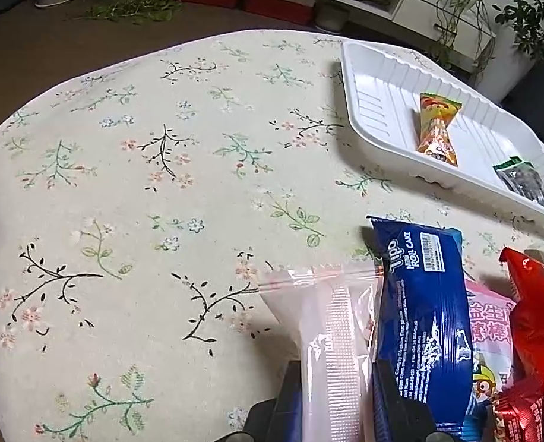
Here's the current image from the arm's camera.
> Determine whether the spot at (506, 177) is positioned at a distance of less than 18 cm from the camera. True or false?
false
> Let me know the depth of the spot at (508, 3). I need it in cm. Tell me briefly.
About 169.2 cm from the camera.
> So how far away from us is the spot at (392, 410) in this picture in cm? Tell me briefly.
Looks like 8.0 cm.
> please estimate depth for the spot at (34, 212)
I need it in cm. Tell me briefly.
I'd estimate 21.2 cm.
